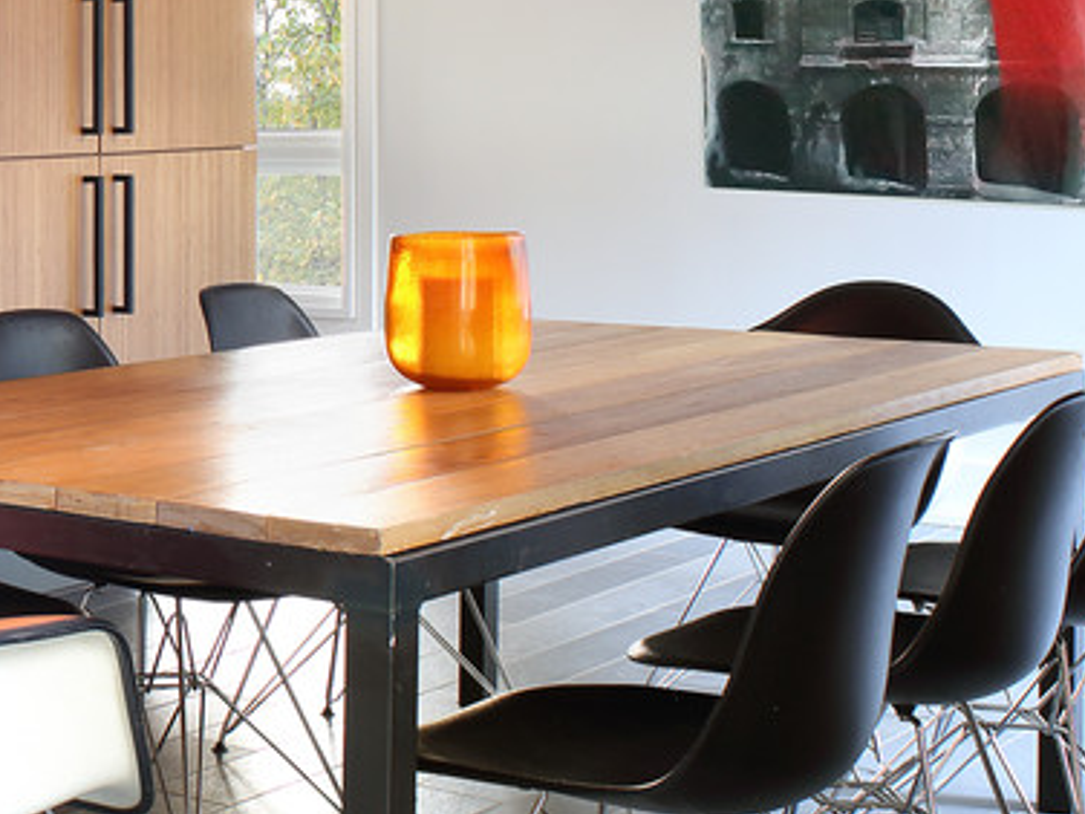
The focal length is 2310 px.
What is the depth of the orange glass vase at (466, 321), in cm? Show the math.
Edges: (457, 231), (457, 390)
True span ≈ 22.3 cm
Span in the image = 390 − 231 = 159 px
Distance from the camera = focal length × true span ÷ span in the image = 2310 × 22.3 ÷ 159 = 324.0 cm
